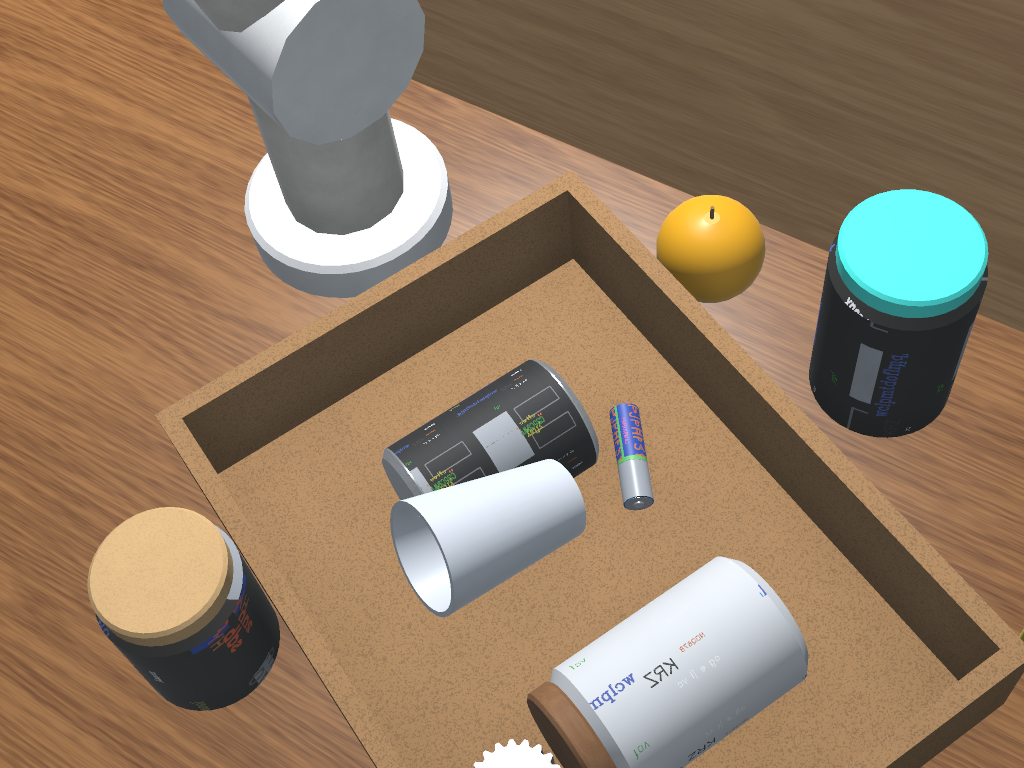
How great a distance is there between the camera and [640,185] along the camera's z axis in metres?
0.97

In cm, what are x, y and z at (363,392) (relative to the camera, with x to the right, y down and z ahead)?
(-9.6, 0.5, 89.5)

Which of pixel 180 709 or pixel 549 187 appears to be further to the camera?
pixel 549 187

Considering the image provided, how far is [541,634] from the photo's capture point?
798mm

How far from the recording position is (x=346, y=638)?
0.81 metres

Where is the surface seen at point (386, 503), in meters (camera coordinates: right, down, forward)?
(-0.077, 0.073, 0.851)

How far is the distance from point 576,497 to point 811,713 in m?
0.17

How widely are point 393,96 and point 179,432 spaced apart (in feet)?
0.77

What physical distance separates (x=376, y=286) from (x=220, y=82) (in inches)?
11.95

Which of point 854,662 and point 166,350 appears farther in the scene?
point 166,350

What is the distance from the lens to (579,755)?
0.69 meters

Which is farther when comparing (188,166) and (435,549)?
(188,166)

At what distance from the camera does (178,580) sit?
71.6cm

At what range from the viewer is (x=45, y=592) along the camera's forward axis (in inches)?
33.22

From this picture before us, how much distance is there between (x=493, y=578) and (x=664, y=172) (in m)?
0.69

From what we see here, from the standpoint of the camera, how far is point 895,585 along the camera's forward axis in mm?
765

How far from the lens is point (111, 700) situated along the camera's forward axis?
80.3 centimetres
